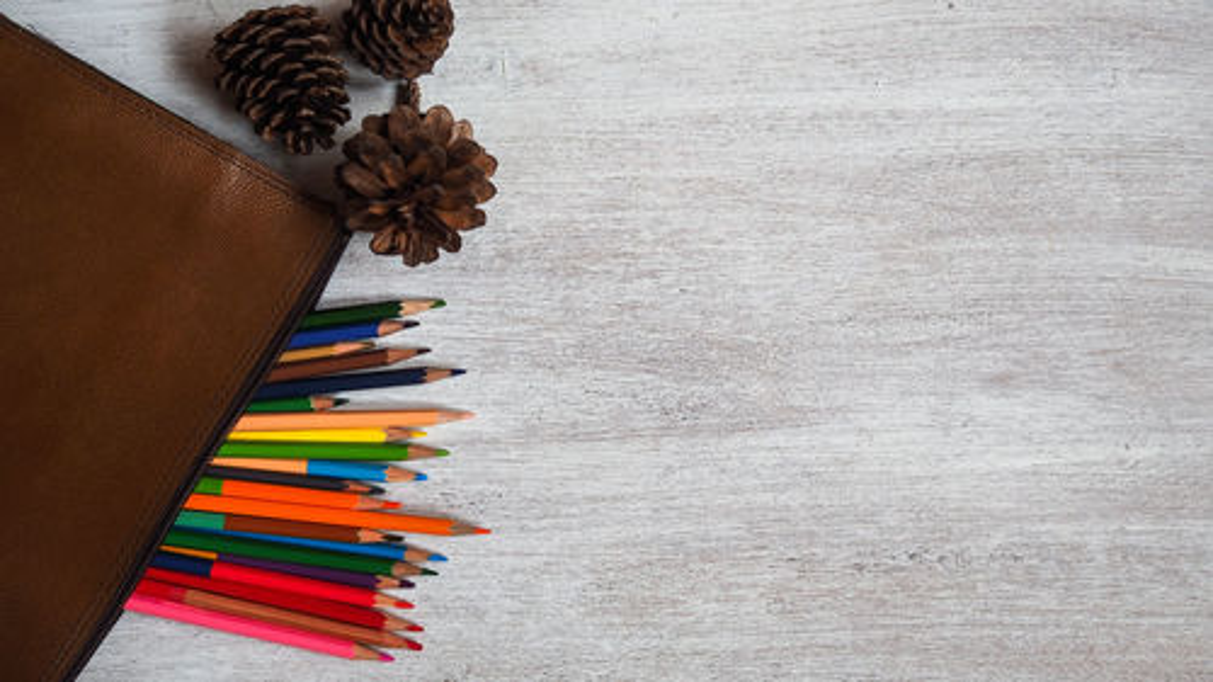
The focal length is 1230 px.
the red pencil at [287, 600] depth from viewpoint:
0.56 m
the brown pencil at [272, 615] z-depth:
0.56 m
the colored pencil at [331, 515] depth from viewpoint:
0.56 m
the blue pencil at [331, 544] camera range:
0.56 m
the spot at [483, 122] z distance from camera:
0.57 m
